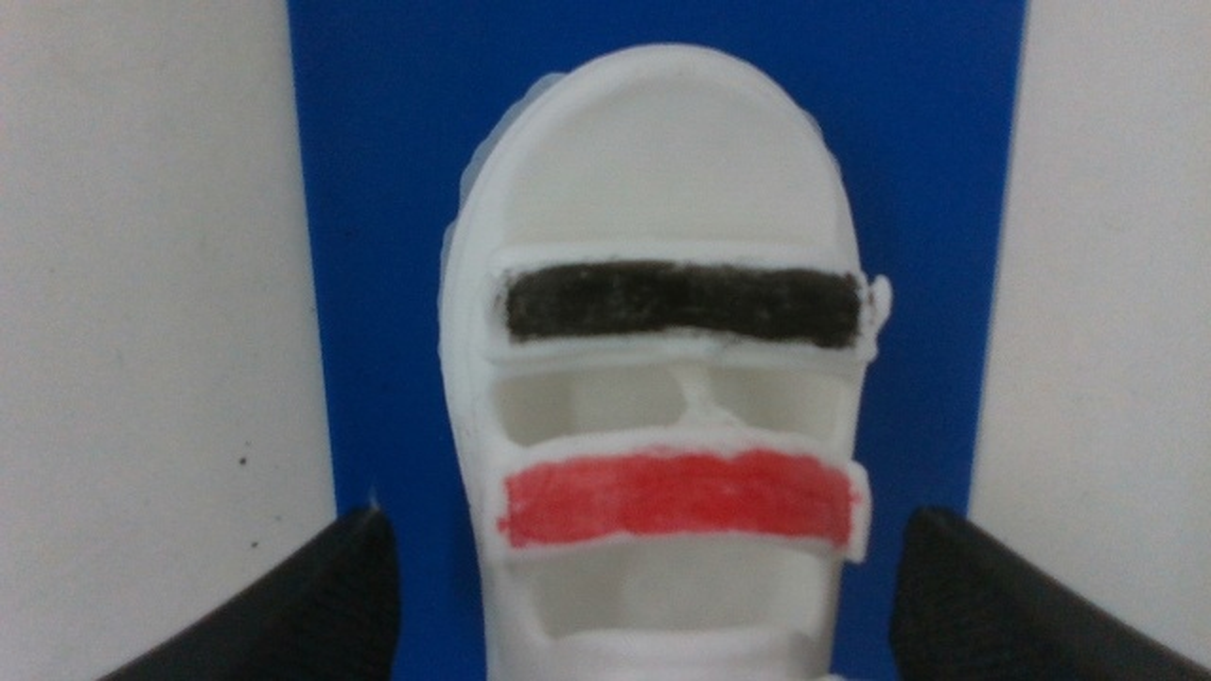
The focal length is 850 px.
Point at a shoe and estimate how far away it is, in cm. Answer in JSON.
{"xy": [661, 409], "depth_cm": 10.6}
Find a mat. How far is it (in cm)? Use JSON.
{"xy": [379, 226], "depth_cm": 12.5}
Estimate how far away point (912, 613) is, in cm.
11.4
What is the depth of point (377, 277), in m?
0.13
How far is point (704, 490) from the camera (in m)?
0.10
